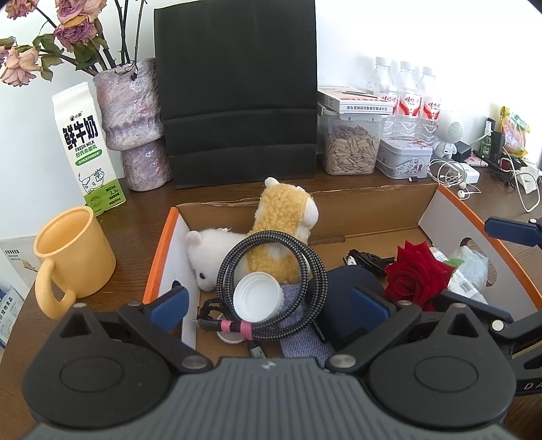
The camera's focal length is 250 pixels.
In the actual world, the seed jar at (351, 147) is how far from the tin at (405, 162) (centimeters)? Around 11.3 cm
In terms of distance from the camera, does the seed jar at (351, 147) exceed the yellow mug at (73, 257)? Yep
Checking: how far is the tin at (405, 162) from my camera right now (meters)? Around 0.413 m
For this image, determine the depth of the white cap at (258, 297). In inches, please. Around 7.6 in
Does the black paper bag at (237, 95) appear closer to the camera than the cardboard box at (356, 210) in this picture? Nope
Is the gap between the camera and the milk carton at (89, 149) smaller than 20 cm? Nope
